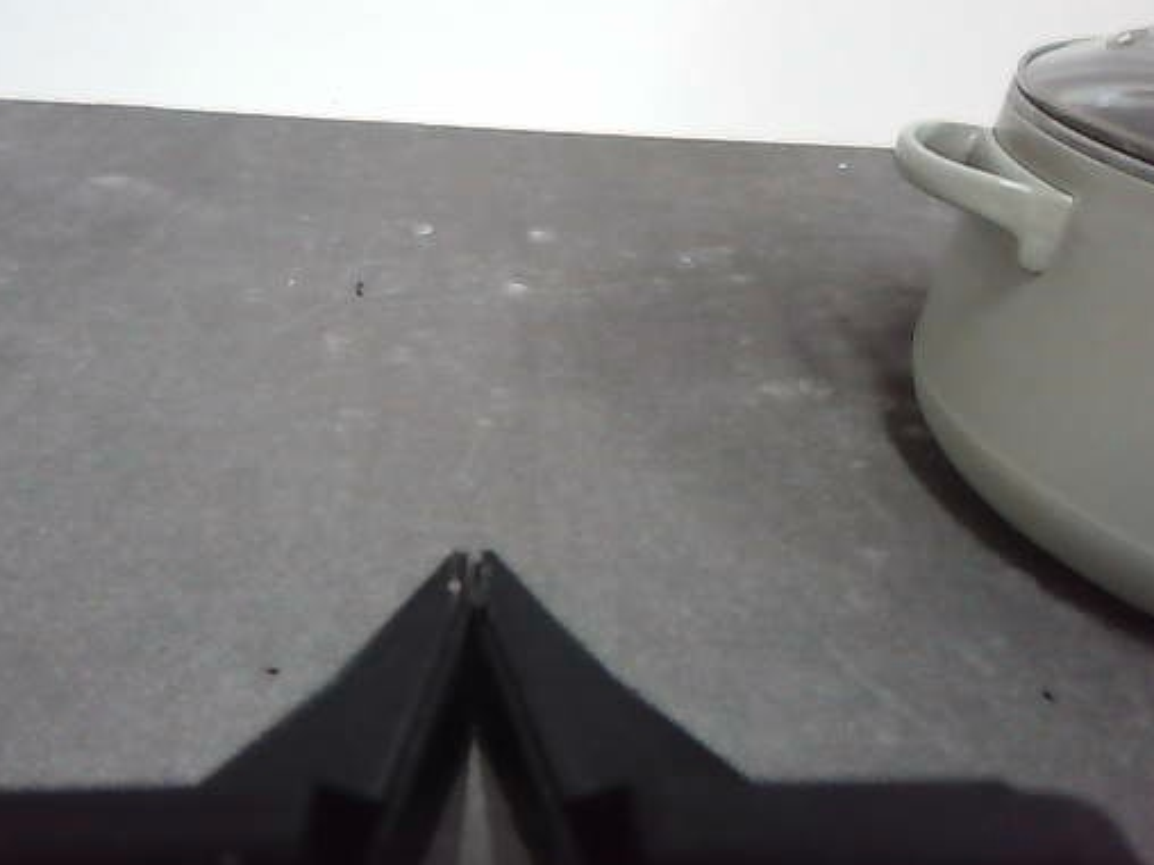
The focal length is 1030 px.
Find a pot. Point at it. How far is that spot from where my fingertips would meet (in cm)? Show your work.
Where the fingertips would meet: at (470, 586), depth ~ 13.3 cm
Pot: at (1055, 364), depth ~ 31.1 cm
Forward = object depth - fingertip depth = 31.1 - 13.3 = 17.8 cm
Right of the fingertips ~ 17.5 cm
Down from the fingertips ~ -3.1 cm
Straight-line distance = sqrt(forward**2 + right**2 + down**2) = sqrt(17.8**2 + 17.5**2 + (-3.1)**2) = 25.2 cm
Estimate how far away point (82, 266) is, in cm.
50.0
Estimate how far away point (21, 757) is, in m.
0.258
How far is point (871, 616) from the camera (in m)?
0.321
